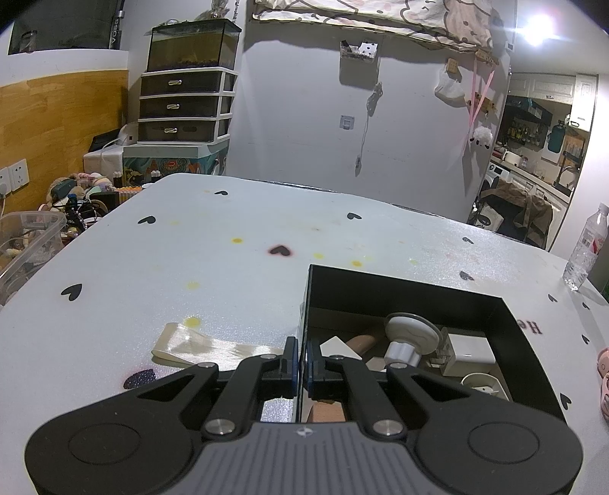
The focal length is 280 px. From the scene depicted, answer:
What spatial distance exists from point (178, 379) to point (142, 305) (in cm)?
21.0

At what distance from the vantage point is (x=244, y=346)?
0.769ft

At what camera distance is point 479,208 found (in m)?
1.11

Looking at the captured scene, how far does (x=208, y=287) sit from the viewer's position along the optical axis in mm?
290

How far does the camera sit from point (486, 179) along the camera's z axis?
105.2 centimetres

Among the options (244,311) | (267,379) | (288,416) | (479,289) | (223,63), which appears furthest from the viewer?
(223,63)

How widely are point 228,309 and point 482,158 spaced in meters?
1.27

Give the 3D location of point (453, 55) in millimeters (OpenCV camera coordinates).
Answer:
(607, -897, 760)

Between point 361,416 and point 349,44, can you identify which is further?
point 349,44

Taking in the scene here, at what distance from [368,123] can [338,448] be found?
3.881ft

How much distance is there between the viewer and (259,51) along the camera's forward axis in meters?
0.85

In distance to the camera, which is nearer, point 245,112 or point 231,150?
point 245,112

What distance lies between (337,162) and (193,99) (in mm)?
628

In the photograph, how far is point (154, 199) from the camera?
0.46 m

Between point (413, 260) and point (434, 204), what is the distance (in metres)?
0.91

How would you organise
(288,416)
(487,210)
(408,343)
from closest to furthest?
(288,416) < (408,343) < (487,210)

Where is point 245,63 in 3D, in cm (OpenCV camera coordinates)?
(-23.5, -86.3, 88.4)

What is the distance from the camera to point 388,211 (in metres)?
0.56

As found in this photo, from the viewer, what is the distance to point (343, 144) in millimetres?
1063

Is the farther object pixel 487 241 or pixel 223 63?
pixel 223 63

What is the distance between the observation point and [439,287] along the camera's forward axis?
232 millimetres

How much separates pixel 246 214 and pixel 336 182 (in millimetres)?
799

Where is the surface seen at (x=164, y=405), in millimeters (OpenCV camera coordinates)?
(-38, 34, 64)
